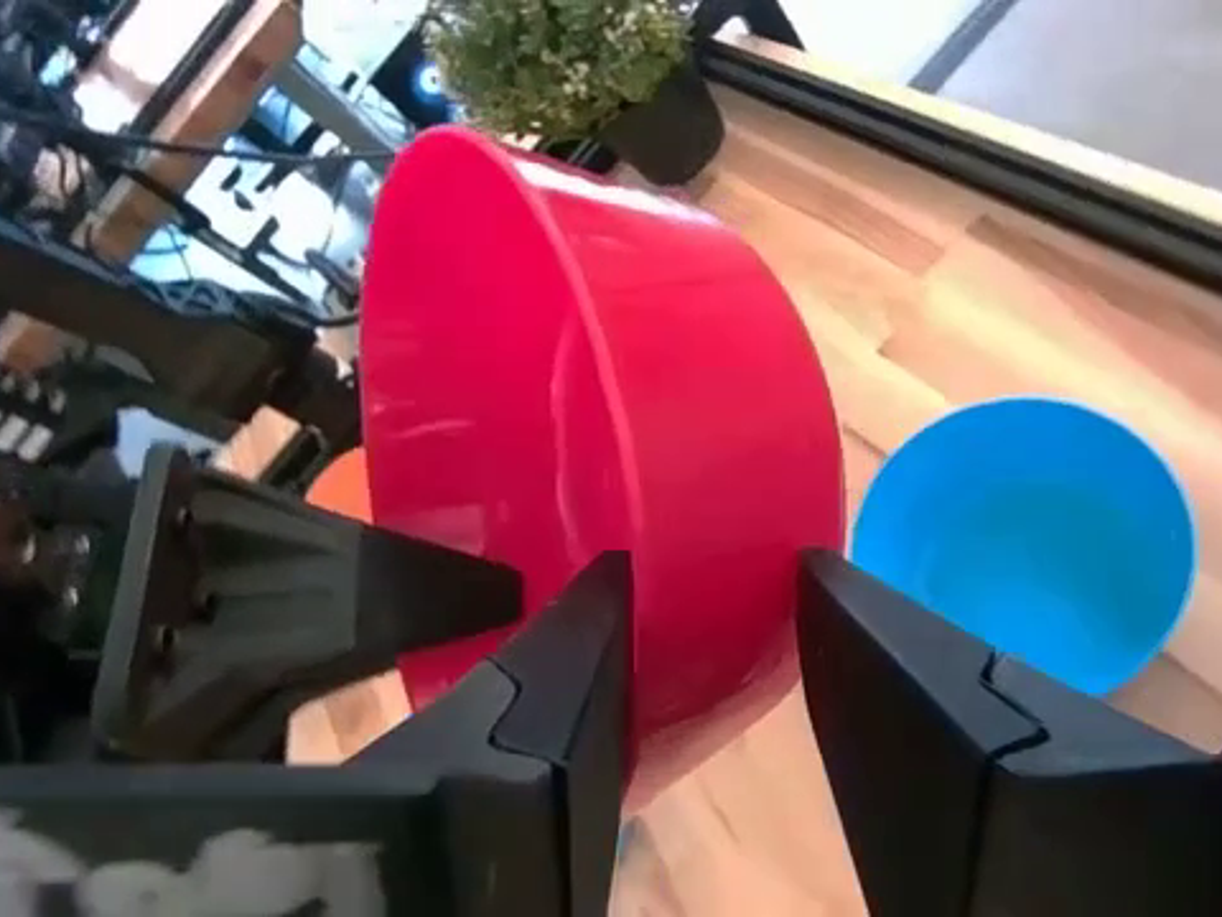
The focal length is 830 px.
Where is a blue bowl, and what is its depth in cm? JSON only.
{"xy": [1024, 518], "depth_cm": 34.1}
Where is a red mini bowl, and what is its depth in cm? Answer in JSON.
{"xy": [612, 317], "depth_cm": 9.9}
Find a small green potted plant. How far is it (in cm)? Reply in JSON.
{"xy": [561, 67], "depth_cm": 42.4}
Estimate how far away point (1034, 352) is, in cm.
36.9
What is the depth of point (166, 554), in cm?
16.0
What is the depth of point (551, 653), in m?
0.07
